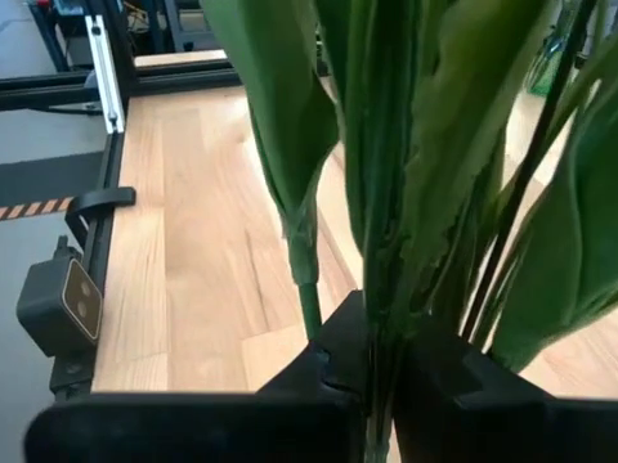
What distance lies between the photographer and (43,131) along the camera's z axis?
7.616 ft

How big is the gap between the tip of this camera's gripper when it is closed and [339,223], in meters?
0.273

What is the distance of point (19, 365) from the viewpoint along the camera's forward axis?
1230 mm

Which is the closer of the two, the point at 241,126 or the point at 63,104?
the point at 241,126

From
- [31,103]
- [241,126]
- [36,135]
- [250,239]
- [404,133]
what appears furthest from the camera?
[36,135]

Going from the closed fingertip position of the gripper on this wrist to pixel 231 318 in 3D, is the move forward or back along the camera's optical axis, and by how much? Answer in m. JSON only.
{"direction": "forward", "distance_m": 0.193}

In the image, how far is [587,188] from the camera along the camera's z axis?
0.243 feet

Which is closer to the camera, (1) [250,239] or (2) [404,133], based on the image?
(2) [404,133]

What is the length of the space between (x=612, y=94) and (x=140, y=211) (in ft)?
1.300

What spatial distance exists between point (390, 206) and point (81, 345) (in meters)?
0.265

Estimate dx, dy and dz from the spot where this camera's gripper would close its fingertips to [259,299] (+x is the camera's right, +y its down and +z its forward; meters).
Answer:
(-0.055, 0.031, 0.206)

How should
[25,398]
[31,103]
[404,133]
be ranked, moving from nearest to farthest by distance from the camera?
[404,133] < [31,103] < [25,398]

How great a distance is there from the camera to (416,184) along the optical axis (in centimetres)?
7.1

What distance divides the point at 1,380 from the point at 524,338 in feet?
4.832

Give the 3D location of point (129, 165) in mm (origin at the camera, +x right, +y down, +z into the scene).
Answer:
(-195, -72, 469)

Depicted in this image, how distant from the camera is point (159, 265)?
0.345 meters

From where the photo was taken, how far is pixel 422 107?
0.065 meters

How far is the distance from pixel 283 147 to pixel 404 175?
2.3 cm

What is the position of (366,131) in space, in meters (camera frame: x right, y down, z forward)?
(0.010, -0.017, 0.069)

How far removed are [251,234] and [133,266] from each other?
3.87 inches

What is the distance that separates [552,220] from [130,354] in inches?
10.80

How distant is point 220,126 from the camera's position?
0.536m

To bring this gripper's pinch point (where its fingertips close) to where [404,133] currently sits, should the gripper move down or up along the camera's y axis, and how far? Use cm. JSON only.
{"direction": "up", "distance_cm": 3.5}

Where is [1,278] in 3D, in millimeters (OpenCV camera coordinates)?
(-1046, 161, 1487)

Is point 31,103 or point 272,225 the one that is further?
point 31,103

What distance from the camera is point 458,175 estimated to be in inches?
2.75

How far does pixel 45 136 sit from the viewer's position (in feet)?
7.436
